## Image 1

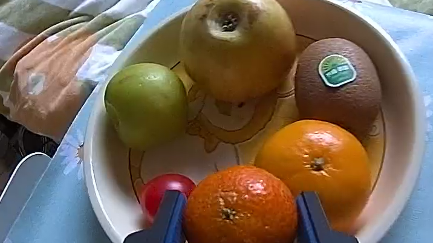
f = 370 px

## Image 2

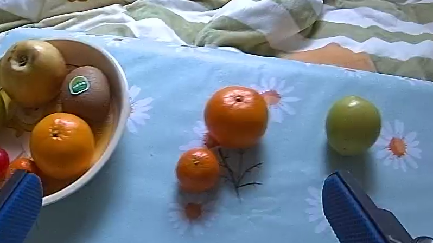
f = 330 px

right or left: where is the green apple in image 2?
Right

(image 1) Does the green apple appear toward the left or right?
Left

